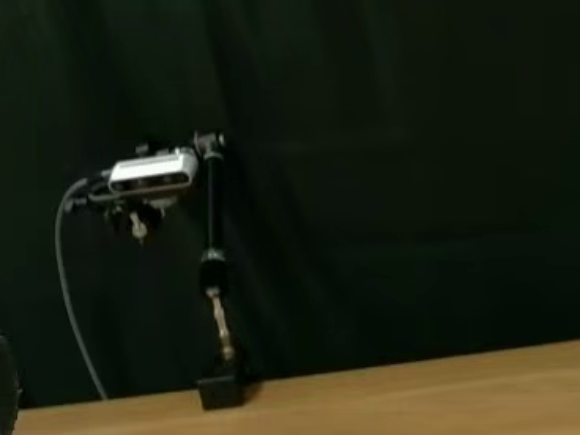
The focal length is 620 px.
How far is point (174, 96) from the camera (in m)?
0.767
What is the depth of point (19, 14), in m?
0.776
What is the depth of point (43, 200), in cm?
80.5
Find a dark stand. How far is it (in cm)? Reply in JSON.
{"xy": [223, 383], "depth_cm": 64.2}
